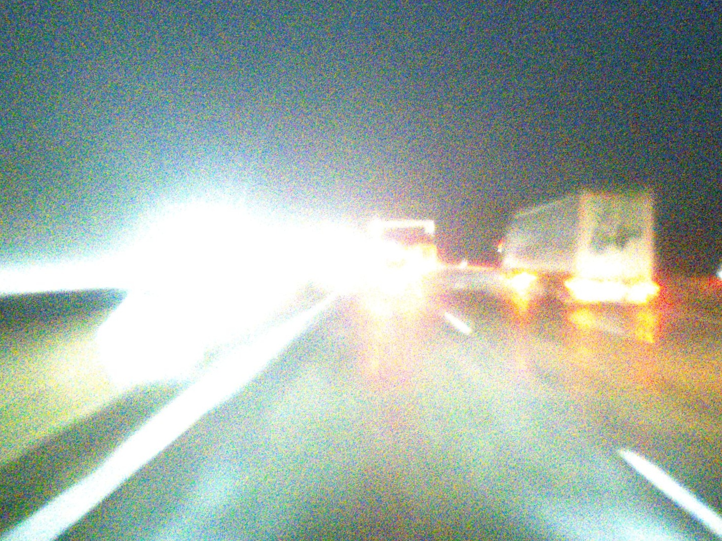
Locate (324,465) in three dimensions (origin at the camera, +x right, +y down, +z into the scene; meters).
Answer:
(-0.28, 1.44, 6.20)

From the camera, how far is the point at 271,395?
9079 mm

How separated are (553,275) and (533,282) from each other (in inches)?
415

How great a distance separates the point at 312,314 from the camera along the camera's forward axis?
74.1 feet

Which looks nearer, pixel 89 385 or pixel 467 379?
pixel 89 385

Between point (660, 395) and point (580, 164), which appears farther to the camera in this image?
point (580, 164)

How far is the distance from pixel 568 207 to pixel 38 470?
73.7 feet

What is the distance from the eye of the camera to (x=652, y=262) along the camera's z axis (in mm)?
26167

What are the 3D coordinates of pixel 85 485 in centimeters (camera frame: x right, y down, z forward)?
(-185, 138, 550)

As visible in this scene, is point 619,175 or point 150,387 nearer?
point 150,387

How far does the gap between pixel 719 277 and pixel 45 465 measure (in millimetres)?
27780

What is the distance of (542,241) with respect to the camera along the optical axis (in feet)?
86.7

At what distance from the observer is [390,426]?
7540 mm

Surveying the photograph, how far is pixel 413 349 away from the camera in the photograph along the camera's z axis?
1377cm

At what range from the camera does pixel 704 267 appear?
2417cm

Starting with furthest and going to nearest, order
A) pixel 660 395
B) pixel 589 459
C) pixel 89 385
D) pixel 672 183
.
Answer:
pixel 672 183
pixel 660 395
pixel 89 385
pixel 589 459

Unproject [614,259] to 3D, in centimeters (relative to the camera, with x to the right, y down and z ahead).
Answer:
(842, -36, 2624)

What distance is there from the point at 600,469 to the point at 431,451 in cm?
138

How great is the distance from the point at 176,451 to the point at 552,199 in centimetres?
2144

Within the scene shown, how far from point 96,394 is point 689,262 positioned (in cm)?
2230

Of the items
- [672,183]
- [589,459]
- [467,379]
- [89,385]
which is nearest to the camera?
[589,459]

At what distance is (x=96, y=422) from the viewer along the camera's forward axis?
784 cm

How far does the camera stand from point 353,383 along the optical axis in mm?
10019
